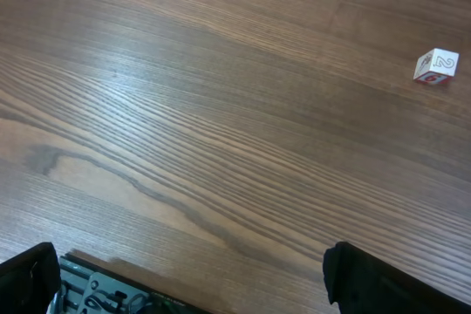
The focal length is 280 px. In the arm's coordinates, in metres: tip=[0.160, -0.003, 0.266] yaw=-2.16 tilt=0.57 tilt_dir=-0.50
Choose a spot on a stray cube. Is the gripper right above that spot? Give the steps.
Stray cube: at (436, 64)
Going straight down, the gripper lands at: (207, 207)
Offset right in the picture ≈ 0.281 m
Offset up in the picture ≈ 0.177 m
Picture right, in the arm's axes = (cos(yaw), sin(yaw)) = (cos(-2.16), sin(-2.16)) = (-0.556, -0.831)
Picture up, in the arm's axes = (-sin(yaw), cos(yaw)) = (0.831, -0.556)
Move = offset right × picture right + offset up × picture up = 0.281 × (-0.556, -0.831) + 0.177 × (0.831, -0.556) = (-0.009, -0.332) m
Goal = tip + move = (0.160, -0.003) + (-0.009, -0.332) = (0.151, -0.335) m
Distance to move = √((-0.009)² + (-0.332)²) = 0.332 m
Lined up (within 0.02 m)? 0.332 ≥ 0.02, so no
